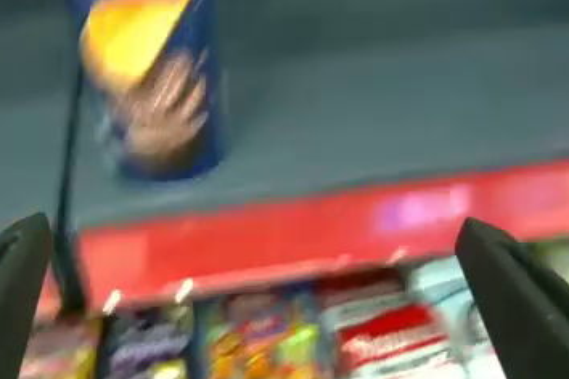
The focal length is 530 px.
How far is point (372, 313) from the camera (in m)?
0.672
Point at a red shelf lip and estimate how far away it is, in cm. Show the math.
Position in the image: (235, 248)
Opposite edges: (404, 183), (415, 258)
Size in pixels = sqrt((415 - 404)^2 + (258 - 183)^2) = 76 px
Physical size: about 4.0 cm
Distance from the camera = focal length * physical size / size in pixels = 530 * 4.0 / 76 = 27.9 cm
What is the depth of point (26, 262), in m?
0.112
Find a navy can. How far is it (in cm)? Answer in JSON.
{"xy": [142, 0], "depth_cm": 21.0}
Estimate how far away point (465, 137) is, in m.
0.290
